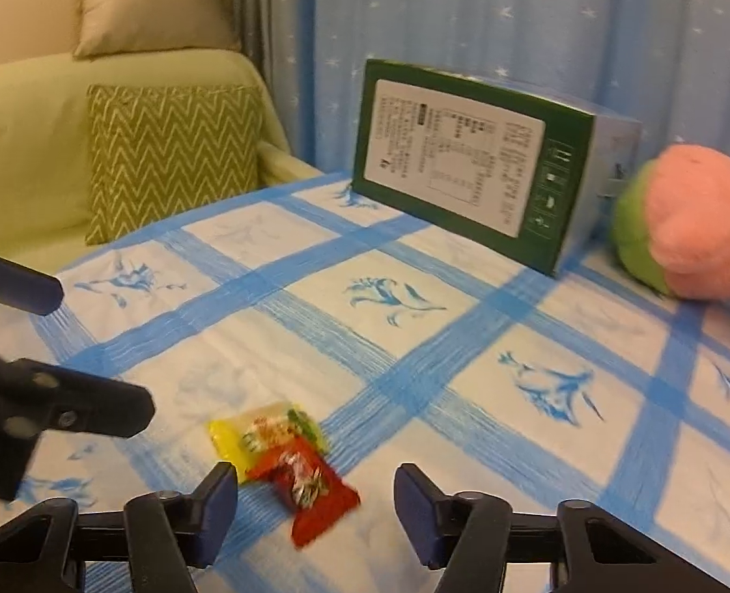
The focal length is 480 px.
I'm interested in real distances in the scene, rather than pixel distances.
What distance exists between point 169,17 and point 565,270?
1.15m

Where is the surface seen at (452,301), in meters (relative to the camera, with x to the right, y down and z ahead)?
(0.054, 0.003, 0.300)

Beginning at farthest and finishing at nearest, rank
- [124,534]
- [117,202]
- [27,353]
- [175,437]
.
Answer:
[117,202], [27,353], [175,437], [124,534]

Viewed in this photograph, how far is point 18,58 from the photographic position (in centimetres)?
87.8

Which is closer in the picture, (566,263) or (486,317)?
(486,317)

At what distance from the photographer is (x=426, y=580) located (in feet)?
0.48

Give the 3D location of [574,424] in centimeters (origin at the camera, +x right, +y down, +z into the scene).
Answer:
(10.4, 6.0, 22.0)

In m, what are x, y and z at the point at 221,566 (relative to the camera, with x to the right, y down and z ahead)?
(-0.048, 0.091, 0.142)

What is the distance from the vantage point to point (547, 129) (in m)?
0.32

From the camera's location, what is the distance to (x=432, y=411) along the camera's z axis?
0.716ft

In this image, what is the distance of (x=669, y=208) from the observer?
1.052 feet

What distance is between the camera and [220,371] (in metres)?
0.23

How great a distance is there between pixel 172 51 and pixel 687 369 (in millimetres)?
1221

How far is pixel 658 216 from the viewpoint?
1.071ft

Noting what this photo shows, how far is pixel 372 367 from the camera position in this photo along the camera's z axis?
0.24m

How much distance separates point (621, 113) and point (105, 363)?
2.286 ft

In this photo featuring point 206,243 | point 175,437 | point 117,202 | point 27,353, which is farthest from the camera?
point 117,202

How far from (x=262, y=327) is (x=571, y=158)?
23.6 cm

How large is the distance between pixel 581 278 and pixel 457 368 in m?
0.17

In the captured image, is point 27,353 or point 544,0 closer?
point 27,353

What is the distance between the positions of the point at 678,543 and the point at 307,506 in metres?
0.16

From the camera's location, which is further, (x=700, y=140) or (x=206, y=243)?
(x=700, y=140)

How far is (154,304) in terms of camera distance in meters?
0.27
